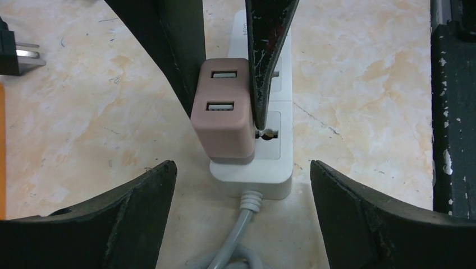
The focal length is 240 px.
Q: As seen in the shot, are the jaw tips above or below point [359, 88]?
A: below
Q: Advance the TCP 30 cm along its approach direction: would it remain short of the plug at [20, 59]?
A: no
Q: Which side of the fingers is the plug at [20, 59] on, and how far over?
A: left: 21.4 cm
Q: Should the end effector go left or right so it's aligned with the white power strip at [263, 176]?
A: right
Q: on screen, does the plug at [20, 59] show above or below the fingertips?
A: above
